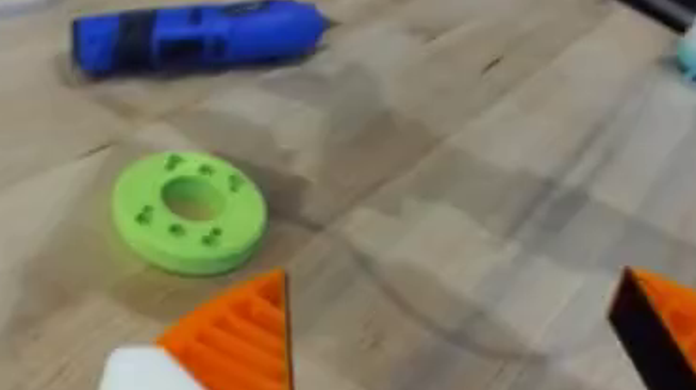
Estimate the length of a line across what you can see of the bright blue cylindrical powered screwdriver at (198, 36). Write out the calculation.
True size ≈ 4.5 cm
Edges: (196, 6), (202, 70)
Size in the image = √((202 − 196)² + (70 − 6)²) = 64 px
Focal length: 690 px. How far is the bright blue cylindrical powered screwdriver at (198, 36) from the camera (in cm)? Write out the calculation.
Distance = focal length × true size ÷ size in the image = 690 × 4.5 ÷ 64 = 48.5 cm
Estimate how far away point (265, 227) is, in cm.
42.7
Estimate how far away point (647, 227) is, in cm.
54.3
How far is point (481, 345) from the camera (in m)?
0.410
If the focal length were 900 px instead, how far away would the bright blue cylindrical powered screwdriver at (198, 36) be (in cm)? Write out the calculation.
Distance = focal length × true size ÷ size in the image = 900 × 4.5 ÷ 64 = 63.3 cm
